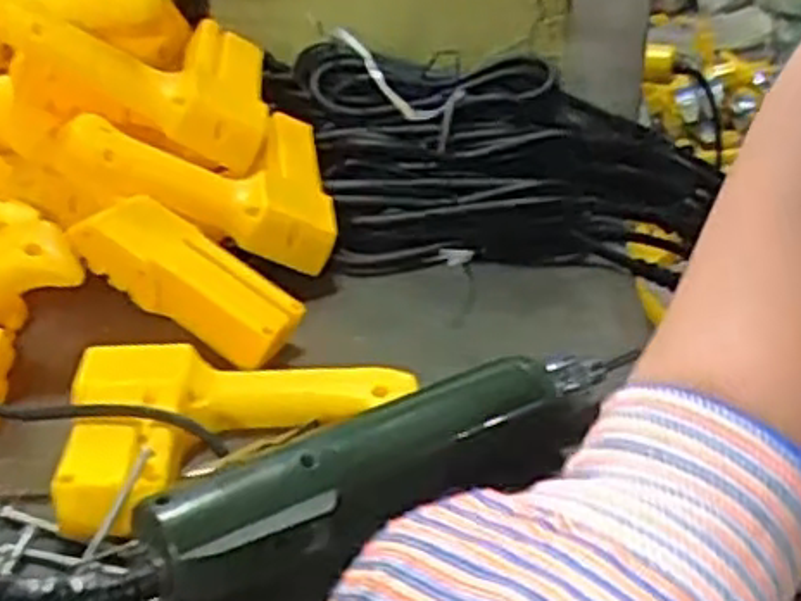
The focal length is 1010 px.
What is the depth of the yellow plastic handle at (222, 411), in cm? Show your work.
Edges: (69, 400), (418, 386)
True size: about 14.9 cm
Size in pixels = sqrt((418 - 69)^2 + (400 - 386)^2) = 349 px
Distance from the camera = focal length * true size / size in pixels = 1010 * 14.9 / 349 = 43.1 cm
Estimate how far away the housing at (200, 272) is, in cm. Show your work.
Edges: (89, 216), (277, 353)
True size: about 11.9 cm
Size in pixels = sqrt((277 - 89)^2 + (353 - 216)^2) = 233 px
Distance from the camera = focal length * true size / size in pixels = 1010 * 11.9 / 233 = 51.6 cm
